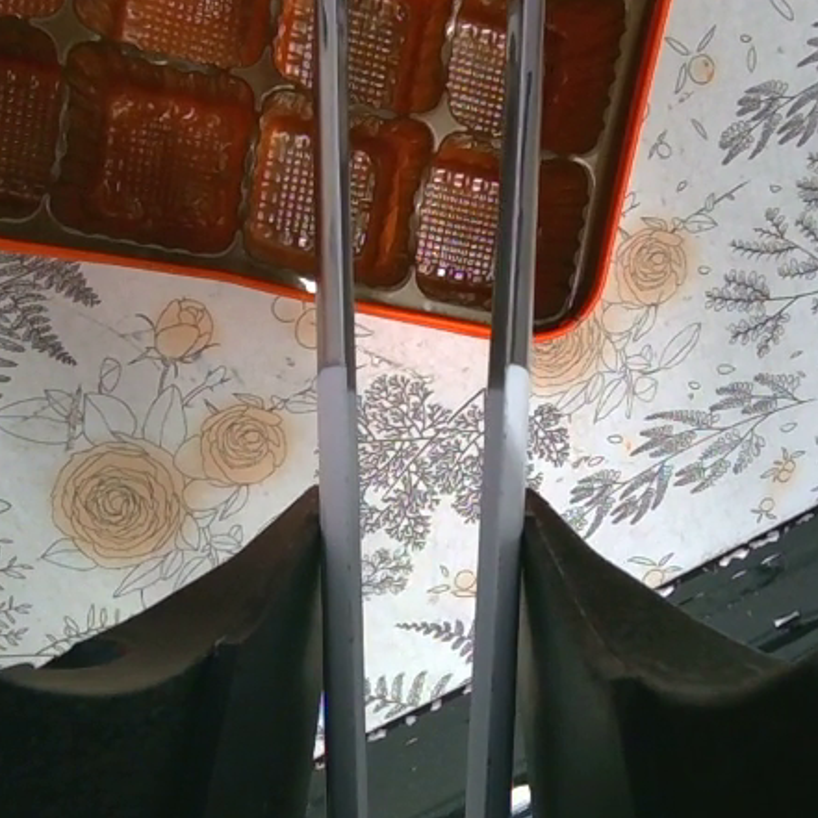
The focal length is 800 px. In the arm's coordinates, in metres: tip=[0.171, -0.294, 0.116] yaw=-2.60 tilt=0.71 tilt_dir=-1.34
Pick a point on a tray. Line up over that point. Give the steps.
Tray: pixel (47, 99)
Where the gripper would land: (339, 394)
Gap right in the image ~ -0.078 m
Gap up in the image ~ 0.085 m
Image right, in the arm's axes = (cos(yaw), sin(yaw)) = (cos(-2.60), sin(-2.60)) = (-0.857, -0.516)
Image up, in the arm's axes = (-sin(yaw), cos(yaw)) = (0.516, -0.857)
Move = gap right * image right + gap up * image up = -0.078 * (-0.857, -0.516) + 0.085 * (0.516, -0.857) = (0.111, -0.033) m
Goal = tip + move = (0.171, -0.294) + (0.111, -0.033) = (0.282, -0.327) m
Length of the move = sqrt(0.111**2 + (-0.033)**2) = 0.116 m
Already lined up (within 0.02 m)? 0.116 >= 0.02, so no
